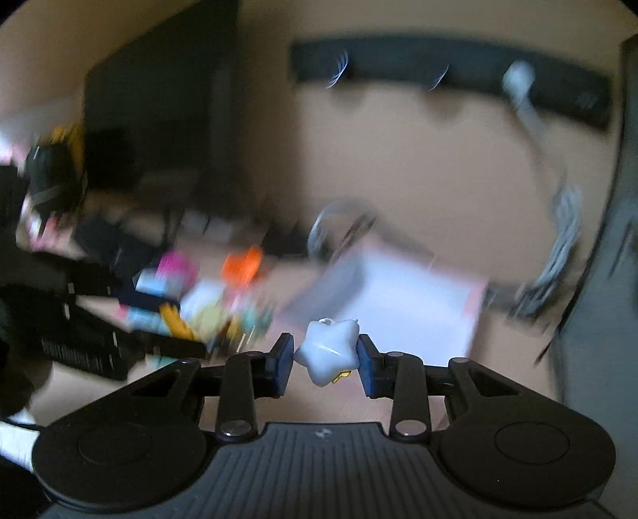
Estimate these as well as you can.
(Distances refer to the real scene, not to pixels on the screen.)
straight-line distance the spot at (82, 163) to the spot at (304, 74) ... 804 mm
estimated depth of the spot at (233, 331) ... 357 mm
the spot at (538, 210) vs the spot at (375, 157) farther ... the spot at (375, 157)
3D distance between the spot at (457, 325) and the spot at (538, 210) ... 208 mm
